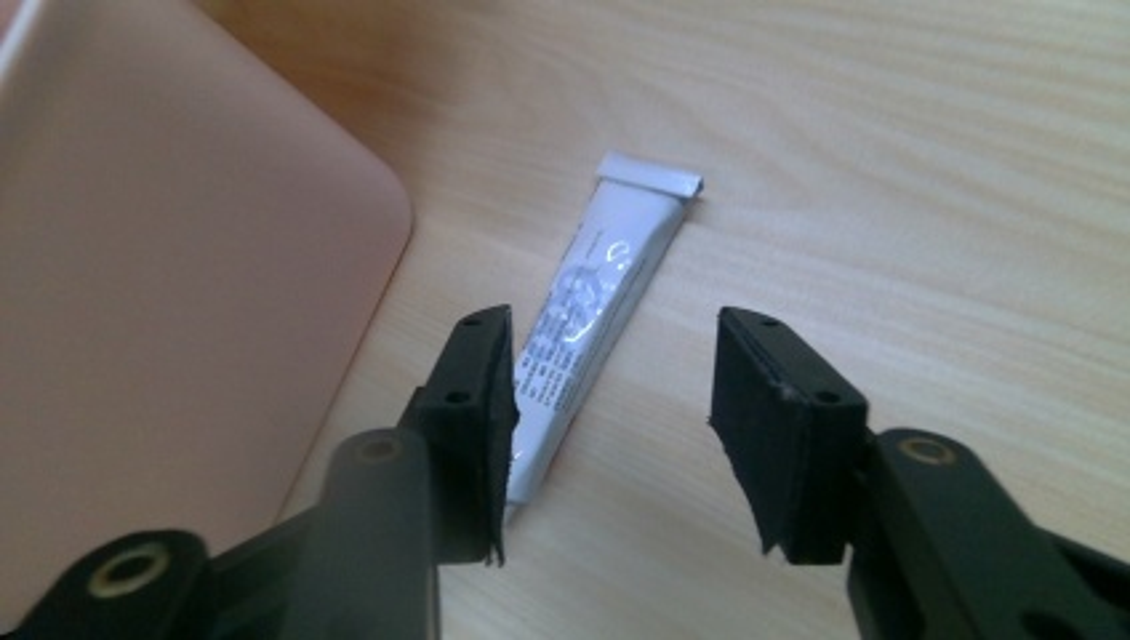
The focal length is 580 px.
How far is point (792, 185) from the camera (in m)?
0.180
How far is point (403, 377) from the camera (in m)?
0.203
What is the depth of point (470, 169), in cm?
20.8
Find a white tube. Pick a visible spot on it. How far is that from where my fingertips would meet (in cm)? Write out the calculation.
Where the fingertips would meet: pixel (609, 353), depth ~ 11.2 cm
White tube: pixel (638, 206), depth ~ 18.1 cm
Forward = object depth - fingertip depth = 18.1 - 11.2 = 6.9 cm
Right of the fingertips ~ 1.4 cm
Down from the fingertips ~ -4.2 cm
Straight-line distance = sqrt(forward**2 + right**2 + down**2) = sqrt(6.9**2 + 1.4**2 + (-4.2)**2) = 8.2 cm
